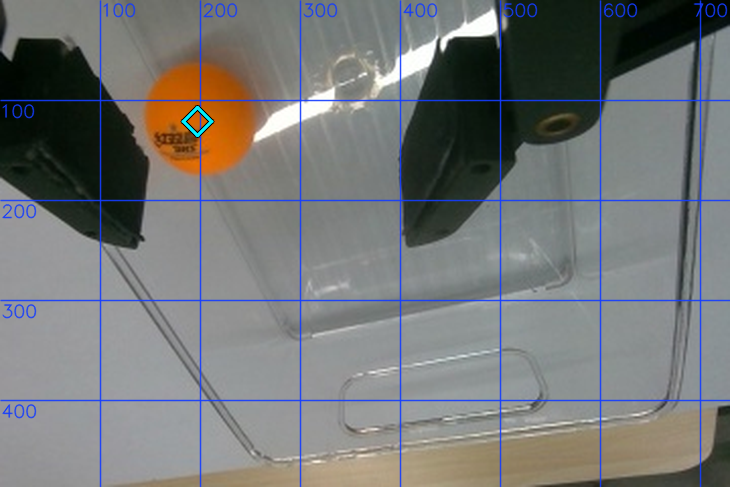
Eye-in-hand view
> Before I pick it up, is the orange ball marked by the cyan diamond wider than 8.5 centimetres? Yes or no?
No.
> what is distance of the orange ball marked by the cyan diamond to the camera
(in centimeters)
Approximately 14.9 centimetres.
